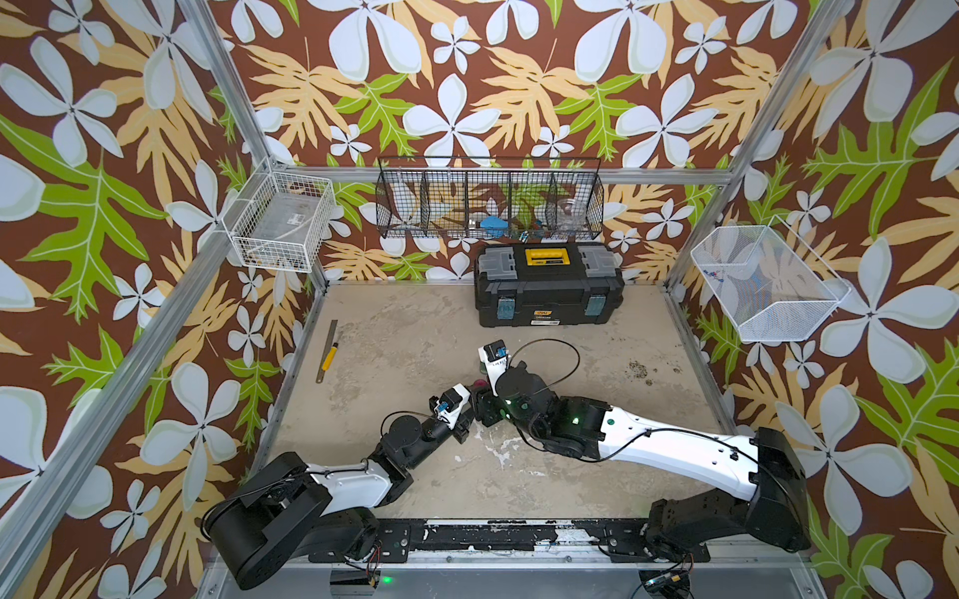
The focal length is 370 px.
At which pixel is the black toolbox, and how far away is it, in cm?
(516, 284), 98.6 cm
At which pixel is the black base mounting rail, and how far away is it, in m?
(625, 540), 0.761 m
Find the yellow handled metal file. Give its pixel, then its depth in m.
(332, 348), 1.056 m
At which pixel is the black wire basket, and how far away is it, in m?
(469, 198), 0.988 m
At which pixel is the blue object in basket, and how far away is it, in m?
(496, 226), 0.959 m
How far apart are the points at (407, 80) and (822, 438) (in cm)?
111.4
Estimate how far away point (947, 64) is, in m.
0.517
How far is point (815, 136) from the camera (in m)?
0.732
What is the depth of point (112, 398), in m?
0.514
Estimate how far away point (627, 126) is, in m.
0.872
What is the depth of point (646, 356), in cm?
106.0
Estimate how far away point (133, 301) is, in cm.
57.0
